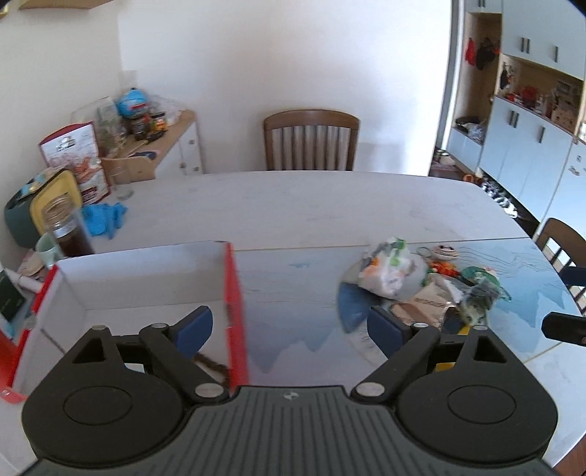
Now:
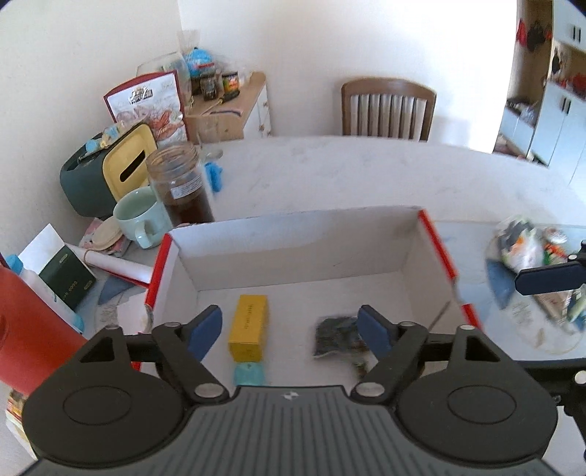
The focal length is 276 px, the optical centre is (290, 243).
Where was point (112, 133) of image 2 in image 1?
[40, 178]
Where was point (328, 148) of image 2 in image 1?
[219, 185]
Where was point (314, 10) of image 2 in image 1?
[240, 47]
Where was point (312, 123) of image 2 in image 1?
[240, 158]
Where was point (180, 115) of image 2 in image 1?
[98, 161]
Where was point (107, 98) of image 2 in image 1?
[41, 146]
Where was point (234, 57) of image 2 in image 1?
[167, 96]
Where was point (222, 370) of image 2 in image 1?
hidden
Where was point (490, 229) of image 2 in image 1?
[358, 251]
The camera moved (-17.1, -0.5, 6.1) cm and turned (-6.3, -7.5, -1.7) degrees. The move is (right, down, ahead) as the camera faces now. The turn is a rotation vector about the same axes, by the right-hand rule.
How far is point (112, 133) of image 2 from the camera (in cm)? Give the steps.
In image 1: (40, 178)
Lens distortion: too large to triangulate
Depth by eye: about 39.5 cm
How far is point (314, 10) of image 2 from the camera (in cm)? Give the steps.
In image 1: (240, 47)
Lens distortion: too large to triangulate
Depth by eye: about 83.8 cm
